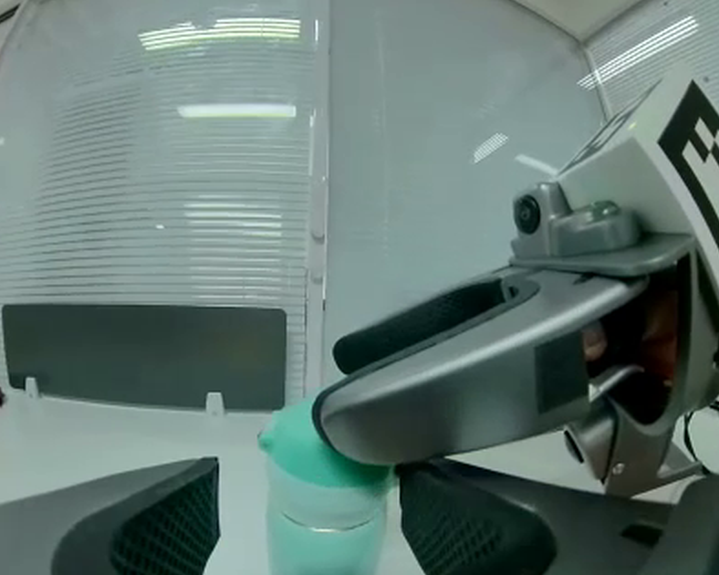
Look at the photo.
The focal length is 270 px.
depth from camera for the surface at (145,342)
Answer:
19.8 in
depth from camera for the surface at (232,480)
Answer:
12.9 in
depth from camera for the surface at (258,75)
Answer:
24.5 in
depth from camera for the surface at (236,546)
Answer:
8.2 in
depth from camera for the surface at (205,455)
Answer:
14.9 in
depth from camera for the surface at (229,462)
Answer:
14.6 in
